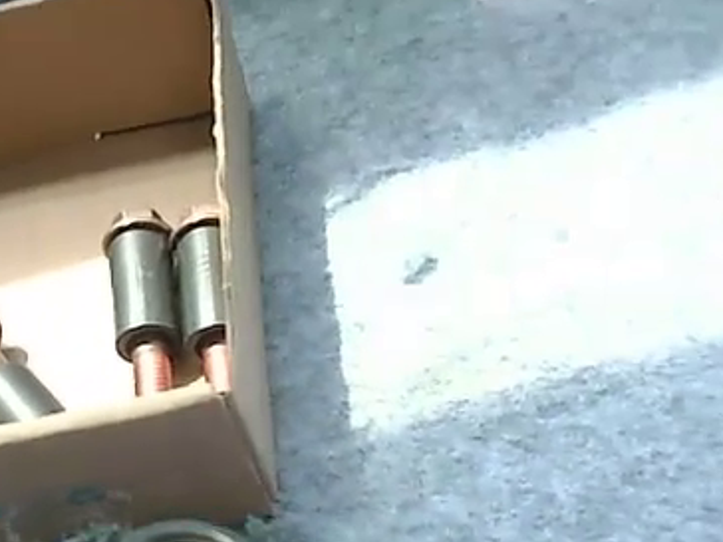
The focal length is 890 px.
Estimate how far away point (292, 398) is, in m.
0.226
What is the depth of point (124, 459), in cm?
18.5
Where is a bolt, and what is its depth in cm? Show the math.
Position in the image: (136, 245)
Opposite edges: (114, 304), (171, 300)
Size in the image = sqrt((171 - 114)**2 + (304 - 300)**2) = 57 px
True size ~ 1.5 cm
Distance from the camera = focal length * true size / size in the image = 890 * 1.5 / 57 = 23.4 cm
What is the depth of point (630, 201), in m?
0.233
